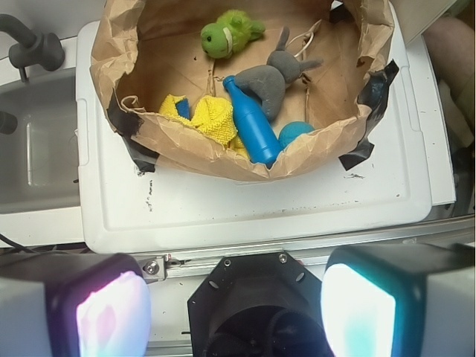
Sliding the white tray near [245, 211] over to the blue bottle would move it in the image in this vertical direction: up.
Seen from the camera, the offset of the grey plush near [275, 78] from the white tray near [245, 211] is 29 millimeters to the right, 137 millimeters up and 24 millimeters back.
